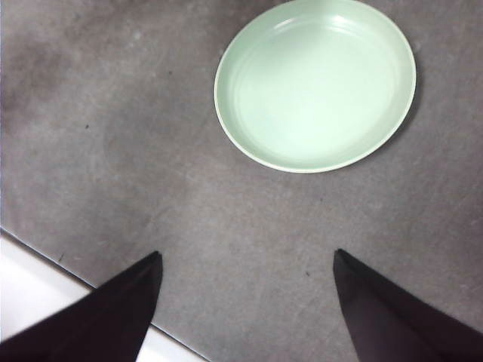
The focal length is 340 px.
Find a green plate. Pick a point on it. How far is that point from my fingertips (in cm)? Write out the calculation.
Where the fingertips would meet: at (250, 261), depth ≈ 12.3 cm
Green plate: at (315, 78), depth ≈ 37.1 cm
Ahead = object depth - fingertip depth = 37.1 - 12.3 = 24.8 cm
Right of the fingertips ≈ 7.3 cm
Down from the fingertips ≈ -14.0 cm
Total distance = √(ahead² + right² + down²) = √(24.8² + 7.3² + (-14.0)²) = 29.4 cm
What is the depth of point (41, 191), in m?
0.408
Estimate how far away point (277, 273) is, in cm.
32.2
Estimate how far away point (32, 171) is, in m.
0.420
